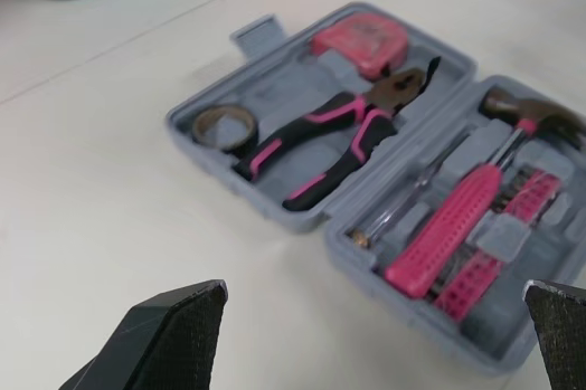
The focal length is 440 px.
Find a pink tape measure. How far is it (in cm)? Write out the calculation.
Pixel: (359, 32)
Edge pixels: (331, 26), (403, 60)
Span in the image = √((403 - 331)² + (60 - 26)²) = 80 px
Real span ≈ 6.0 cm
Distance from the camera = focal length · real span / span in the image = 440 · 6.0 / 80 = 33.0 cm
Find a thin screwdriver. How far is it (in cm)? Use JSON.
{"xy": [409, 200], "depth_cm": 26.0}
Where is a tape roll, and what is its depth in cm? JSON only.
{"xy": [225, 129], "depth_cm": 28.3}
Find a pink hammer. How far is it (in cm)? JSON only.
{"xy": [481, 205], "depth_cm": 25.6}
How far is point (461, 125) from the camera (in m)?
0.29
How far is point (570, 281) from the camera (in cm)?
23.3
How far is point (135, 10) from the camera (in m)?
0.36
